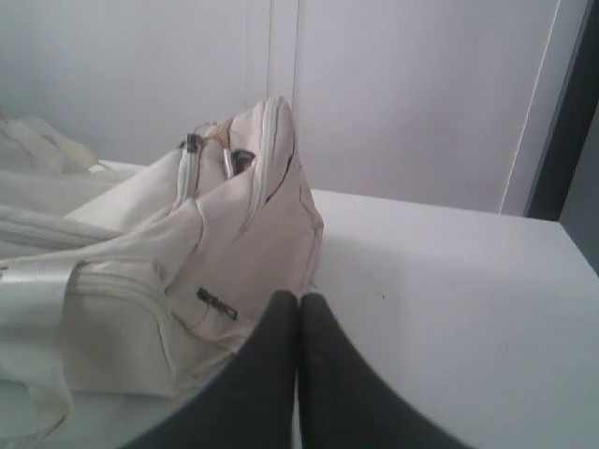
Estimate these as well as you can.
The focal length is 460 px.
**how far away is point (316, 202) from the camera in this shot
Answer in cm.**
About 74.4 cm.

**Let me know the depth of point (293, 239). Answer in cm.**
About 51.8 cm.

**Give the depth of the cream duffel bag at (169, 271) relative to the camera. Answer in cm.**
About 29.0 cm.

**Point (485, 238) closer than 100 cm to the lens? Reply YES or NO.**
YES.

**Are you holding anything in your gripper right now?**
No, my gripper doesn't appear to be holding anything.

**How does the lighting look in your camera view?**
The scene is lit with soft, slightly dim light and looks a little hazy.

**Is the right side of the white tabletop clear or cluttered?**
Clear

